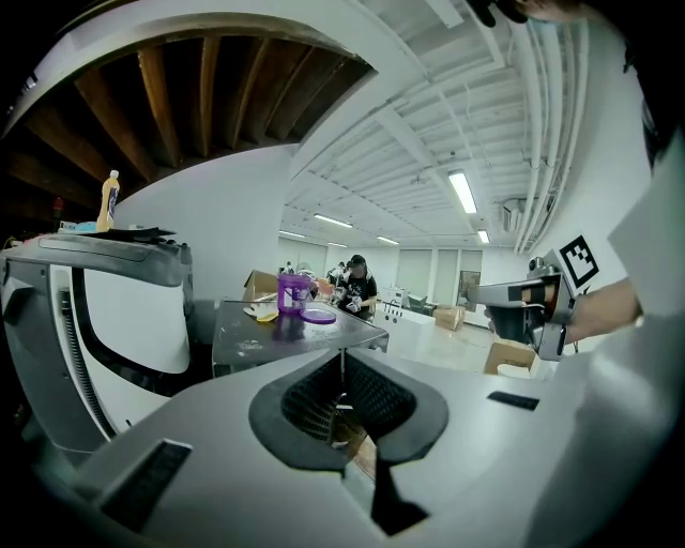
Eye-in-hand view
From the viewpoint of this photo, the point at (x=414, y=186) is 244.6 cm away.
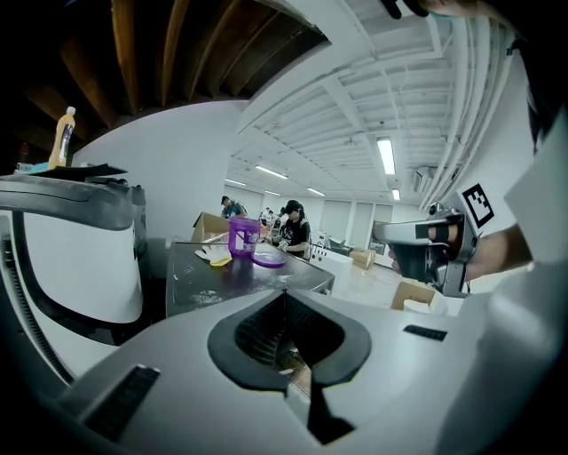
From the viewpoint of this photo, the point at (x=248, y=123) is 176.3 cm away.
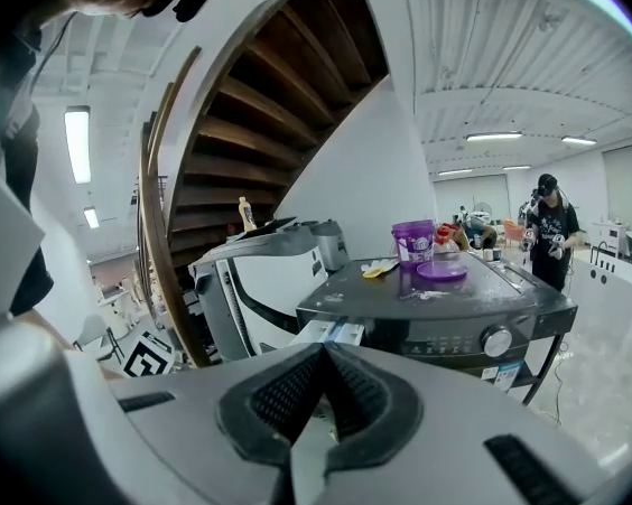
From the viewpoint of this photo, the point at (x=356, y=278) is 60.6 cm away.
